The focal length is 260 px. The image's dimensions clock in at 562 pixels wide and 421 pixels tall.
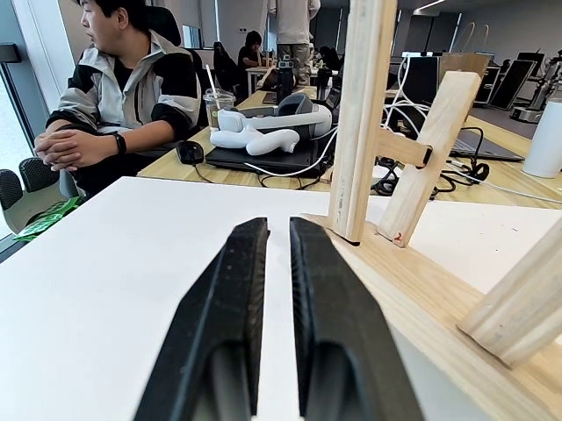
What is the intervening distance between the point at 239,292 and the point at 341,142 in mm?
164

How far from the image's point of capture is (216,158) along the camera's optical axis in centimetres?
60.1

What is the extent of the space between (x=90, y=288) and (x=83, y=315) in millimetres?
39

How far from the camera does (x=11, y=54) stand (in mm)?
1072

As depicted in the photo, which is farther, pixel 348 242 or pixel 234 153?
pixel 234 153

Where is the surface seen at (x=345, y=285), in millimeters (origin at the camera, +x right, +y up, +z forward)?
(15, -16, 62)

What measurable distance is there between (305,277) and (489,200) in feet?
1.997

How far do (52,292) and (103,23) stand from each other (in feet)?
3.009

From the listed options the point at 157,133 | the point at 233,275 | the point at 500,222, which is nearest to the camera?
the point at 233,275

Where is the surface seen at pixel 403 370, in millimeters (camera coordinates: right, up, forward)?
(22, -28, 49)

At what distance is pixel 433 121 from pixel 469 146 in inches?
27.08

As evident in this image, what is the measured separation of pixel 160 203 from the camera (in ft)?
1.482

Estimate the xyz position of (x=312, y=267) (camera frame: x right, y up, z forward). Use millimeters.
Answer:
(8, -12, 65)

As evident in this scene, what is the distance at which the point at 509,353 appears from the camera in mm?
147

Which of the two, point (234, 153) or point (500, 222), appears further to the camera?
point (234, 153)

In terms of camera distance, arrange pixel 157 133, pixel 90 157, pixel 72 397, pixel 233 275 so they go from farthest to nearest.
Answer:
pixel 157 133 > pixel 90 157 > pixel 72 397 > pixel 233 275

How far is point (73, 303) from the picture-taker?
0.892 ft

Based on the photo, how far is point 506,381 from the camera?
0.144m

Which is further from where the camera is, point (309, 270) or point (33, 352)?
point (33, 352)

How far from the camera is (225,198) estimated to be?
0.474 m

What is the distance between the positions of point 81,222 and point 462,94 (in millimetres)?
497

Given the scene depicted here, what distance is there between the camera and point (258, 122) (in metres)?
0.632

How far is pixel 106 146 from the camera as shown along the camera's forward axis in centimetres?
72.5
